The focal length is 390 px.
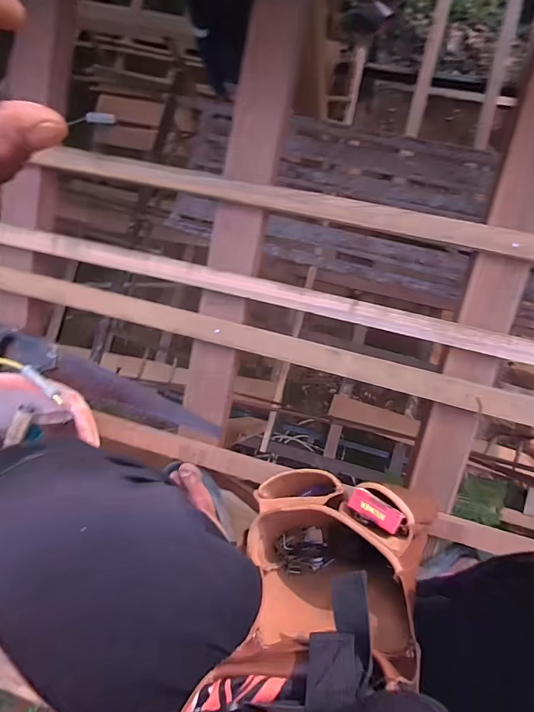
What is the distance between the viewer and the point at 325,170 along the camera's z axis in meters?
1.36

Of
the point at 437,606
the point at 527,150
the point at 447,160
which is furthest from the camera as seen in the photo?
the point at 447,160

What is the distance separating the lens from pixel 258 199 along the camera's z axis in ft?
1.83

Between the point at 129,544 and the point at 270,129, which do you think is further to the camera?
the point at 270,129

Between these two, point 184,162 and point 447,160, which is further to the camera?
point 184,162

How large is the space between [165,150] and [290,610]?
1.64m

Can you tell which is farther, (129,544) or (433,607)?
(433,607)

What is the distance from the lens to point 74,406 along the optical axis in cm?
59.2

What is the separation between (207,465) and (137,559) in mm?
348

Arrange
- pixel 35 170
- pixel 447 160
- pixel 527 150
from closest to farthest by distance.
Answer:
pixel 527 150 → pixel 35 170 → pixel 447 160

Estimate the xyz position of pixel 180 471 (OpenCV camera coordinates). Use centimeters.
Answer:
(-13.7, 18.3, 61.5)

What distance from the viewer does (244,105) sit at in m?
0.56

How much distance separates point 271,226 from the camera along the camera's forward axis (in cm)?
134.1

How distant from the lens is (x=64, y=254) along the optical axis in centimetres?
62.9

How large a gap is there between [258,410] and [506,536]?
2167 millimetres

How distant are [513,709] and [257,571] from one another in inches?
9.89

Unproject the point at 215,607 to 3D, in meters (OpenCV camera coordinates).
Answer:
(-0.045, 0.223, 0.340)

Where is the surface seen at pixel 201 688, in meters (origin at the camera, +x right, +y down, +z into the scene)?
(-0.055, 0.279, 0.319)

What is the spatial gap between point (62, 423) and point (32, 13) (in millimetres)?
611

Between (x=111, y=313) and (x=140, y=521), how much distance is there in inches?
16.13

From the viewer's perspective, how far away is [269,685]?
0.975 ft

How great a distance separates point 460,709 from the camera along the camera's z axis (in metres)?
0.34

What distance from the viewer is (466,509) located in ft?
3.50
